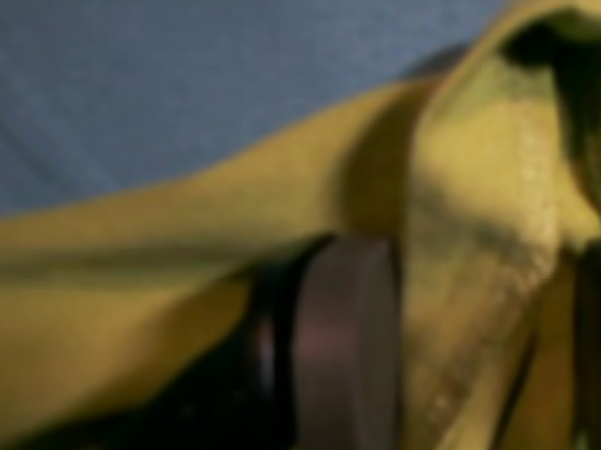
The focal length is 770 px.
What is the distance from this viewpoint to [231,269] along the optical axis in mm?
109

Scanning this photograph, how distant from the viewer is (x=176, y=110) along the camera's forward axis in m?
0.119

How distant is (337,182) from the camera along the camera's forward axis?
105 mm

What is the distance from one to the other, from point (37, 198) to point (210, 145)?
0.027m

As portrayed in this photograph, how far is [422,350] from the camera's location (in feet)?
0.317

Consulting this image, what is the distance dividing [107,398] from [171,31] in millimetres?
52

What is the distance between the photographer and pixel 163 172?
11.9 cm

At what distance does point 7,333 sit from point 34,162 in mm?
26

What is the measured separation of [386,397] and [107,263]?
4.4cm

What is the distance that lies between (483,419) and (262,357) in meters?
0.030

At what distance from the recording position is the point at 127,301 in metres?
0.113

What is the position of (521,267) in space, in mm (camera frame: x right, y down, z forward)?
(28, 5, 95)

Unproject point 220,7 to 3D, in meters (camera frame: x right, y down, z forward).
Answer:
(-0.010, -0.029, 0.118)

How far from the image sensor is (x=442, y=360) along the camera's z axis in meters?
0.096

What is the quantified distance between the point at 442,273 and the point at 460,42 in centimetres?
3.2

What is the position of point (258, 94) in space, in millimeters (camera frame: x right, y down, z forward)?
(-5, -18, 116)

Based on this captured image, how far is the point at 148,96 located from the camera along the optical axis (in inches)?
4.75

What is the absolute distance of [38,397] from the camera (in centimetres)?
11.3
